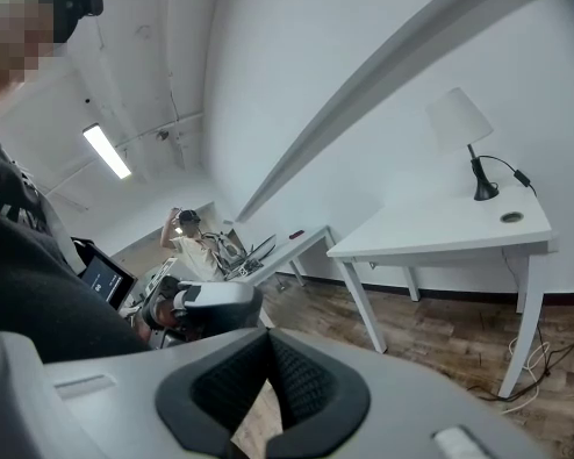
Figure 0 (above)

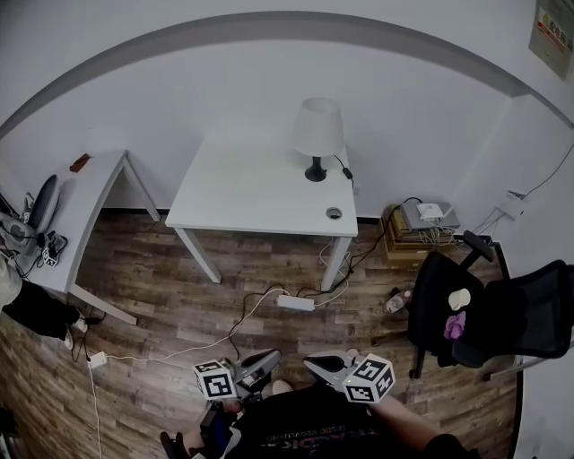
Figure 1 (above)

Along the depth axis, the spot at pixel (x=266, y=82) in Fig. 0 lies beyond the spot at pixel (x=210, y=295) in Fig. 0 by 971 millimetres.
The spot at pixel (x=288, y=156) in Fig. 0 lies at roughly 1507 millimetres from the camera.
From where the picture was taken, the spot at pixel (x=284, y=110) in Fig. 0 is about 1169 millimetres away.
